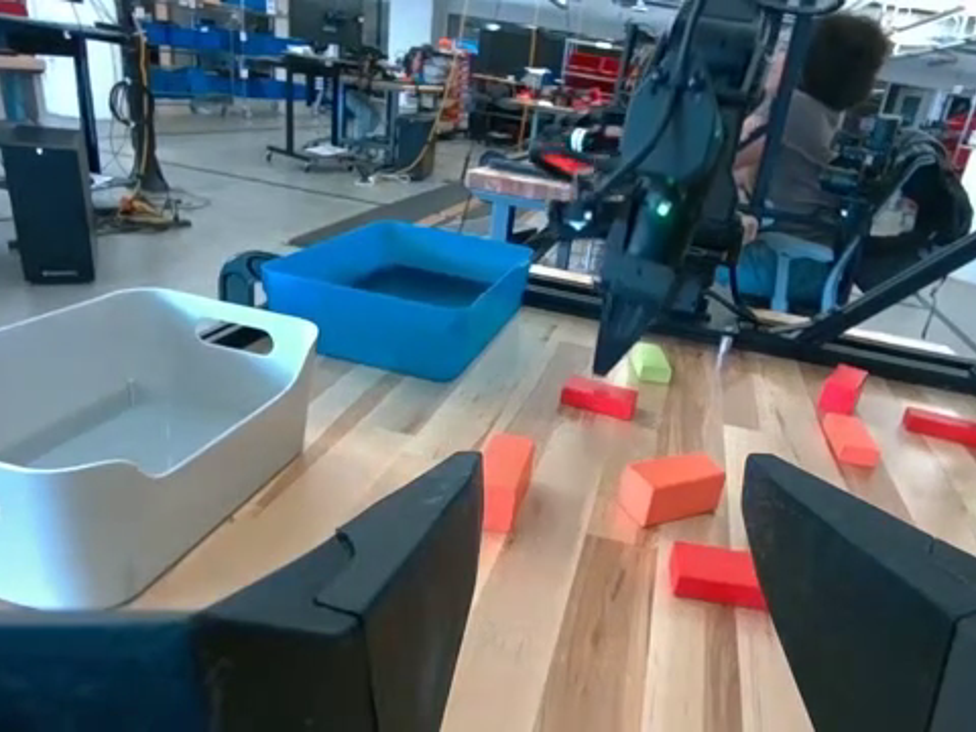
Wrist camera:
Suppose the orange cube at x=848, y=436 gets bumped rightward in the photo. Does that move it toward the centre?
No.
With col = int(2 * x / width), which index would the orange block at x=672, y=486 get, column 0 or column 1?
Column 1.
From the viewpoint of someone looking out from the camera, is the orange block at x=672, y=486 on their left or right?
Right.
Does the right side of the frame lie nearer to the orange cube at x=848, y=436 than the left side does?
Yes.
